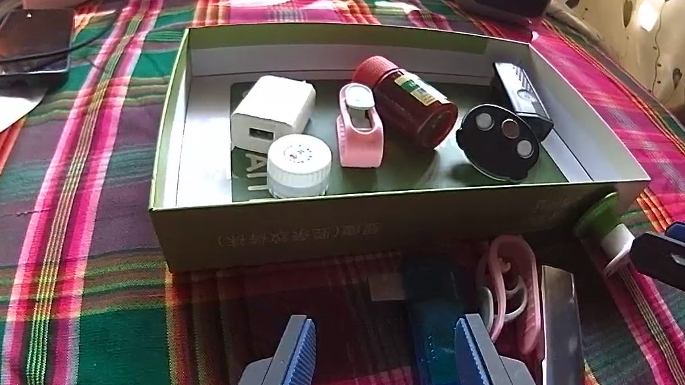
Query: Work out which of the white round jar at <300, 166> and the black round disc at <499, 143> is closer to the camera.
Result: the white round jar
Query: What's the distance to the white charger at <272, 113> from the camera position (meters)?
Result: approximately 0.178 meters
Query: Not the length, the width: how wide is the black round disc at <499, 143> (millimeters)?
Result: approximately 45 millimeters
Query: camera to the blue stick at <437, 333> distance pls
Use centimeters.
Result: approximately 13.5 centimeters
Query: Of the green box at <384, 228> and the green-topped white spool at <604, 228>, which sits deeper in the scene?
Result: the green-topped white spool
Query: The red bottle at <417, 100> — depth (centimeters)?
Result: approximately 19.4 centimeters
